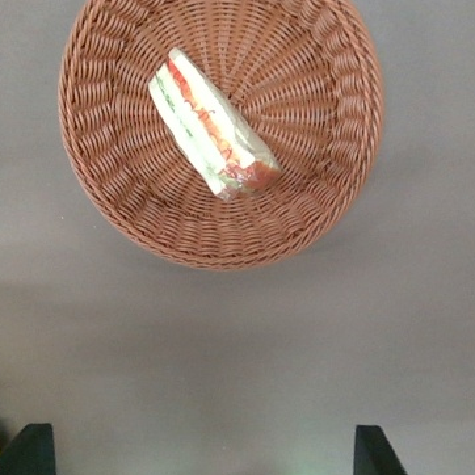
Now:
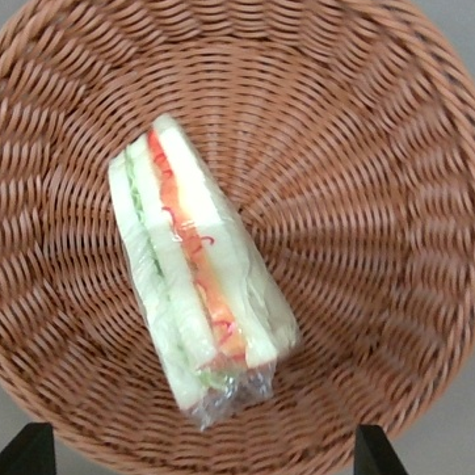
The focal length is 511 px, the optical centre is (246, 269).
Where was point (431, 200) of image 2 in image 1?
[340, 66]
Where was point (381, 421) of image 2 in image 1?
[334, 203]
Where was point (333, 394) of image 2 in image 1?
[308, 199]
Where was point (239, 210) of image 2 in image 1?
[229, 97]
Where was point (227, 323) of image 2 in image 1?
[229, 150]
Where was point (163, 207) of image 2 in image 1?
[185, 101]
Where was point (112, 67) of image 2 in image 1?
[136, 26]
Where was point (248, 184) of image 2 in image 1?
[231, 79]
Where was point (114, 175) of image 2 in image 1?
[153, 90]
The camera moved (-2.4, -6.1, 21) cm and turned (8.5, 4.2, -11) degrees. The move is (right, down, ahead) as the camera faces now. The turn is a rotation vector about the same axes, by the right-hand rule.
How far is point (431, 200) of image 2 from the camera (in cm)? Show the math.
Same point in image 1: (340, 66)
Lens distortion: small
With the camera's turn undone = (340, 66) rotated by (-8.5, -4.2, 11) degrees = (327, 168)
Disparity in x = 327 - 431 = -104 px
Pixels from centre = 327 - 246 = 81 px
Depth = (focal length · move right - pixels from centre · move ahead) / disparity = (511 · (-2.4) - 81 · 21) / (-104) = (-1226.4 - 1701) / (-104) = -2927.4 / (-104) = 28.1 cm
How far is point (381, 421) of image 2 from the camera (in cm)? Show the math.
Same point in image 1: (334, 203)
Lens distortion: small
With the camera's turn undone = (334, 203) rotated by (-8.5, -4.2, 11) degrees = (299, 293)
Disparity in y = 293 - 421 = -128 px
Pixels from centre = 293 - 269 = 24 px
Depth = (focal length · move down - pixels from centre · move ahead) / disparity = (511 · (-6.1) - 24 · 21) / (-128) = (-3117.1 - 504) / (-128) = -3621.1 / (-128) = 28.3 cm
